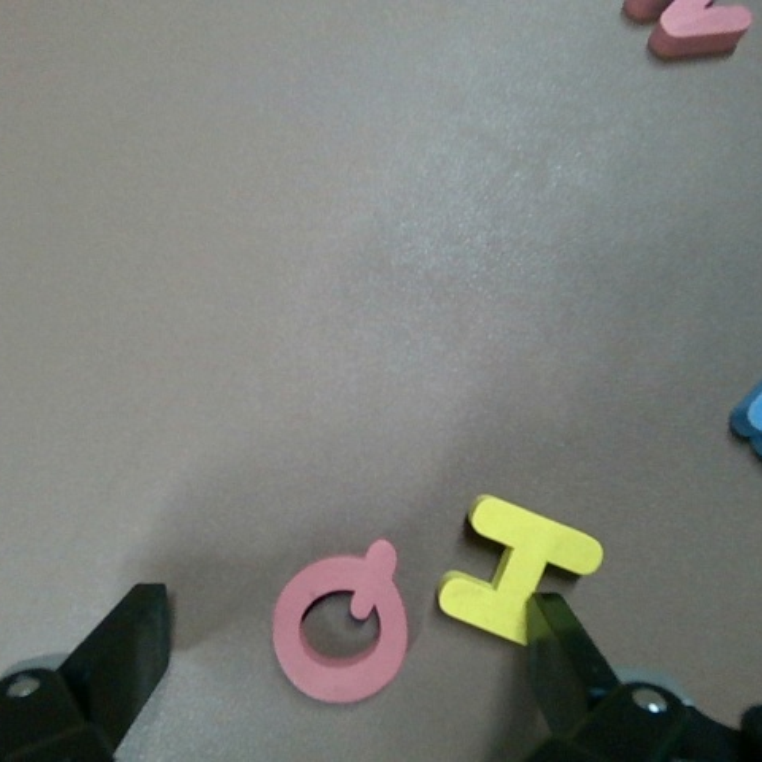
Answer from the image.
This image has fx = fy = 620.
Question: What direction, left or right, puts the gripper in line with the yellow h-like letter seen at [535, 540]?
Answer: right

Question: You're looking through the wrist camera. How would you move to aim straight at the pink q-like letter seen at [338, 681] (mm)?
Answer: left: 1, down: 4

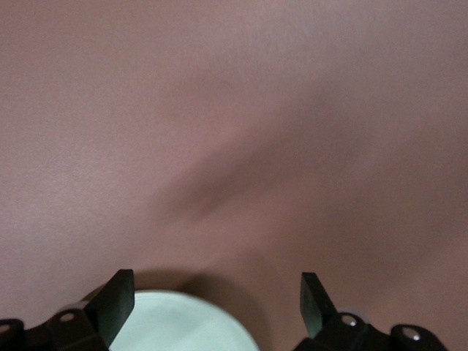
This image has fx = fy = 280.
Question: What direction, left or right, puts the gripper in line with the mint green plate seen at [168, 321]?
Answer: left

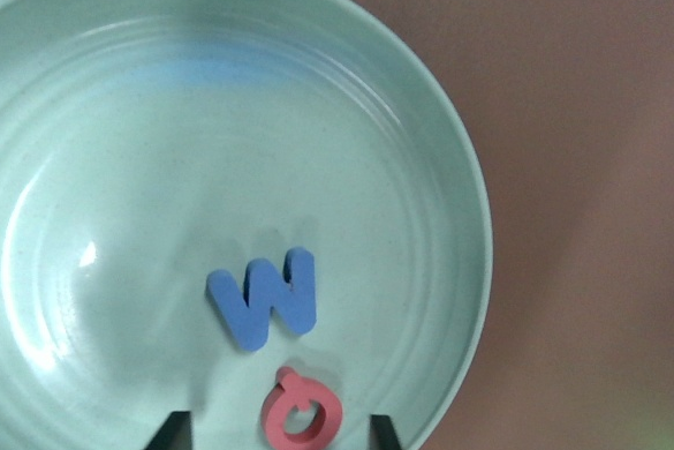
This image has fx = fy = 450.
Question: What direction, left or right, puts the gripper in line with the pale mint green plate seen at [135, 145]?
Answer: left

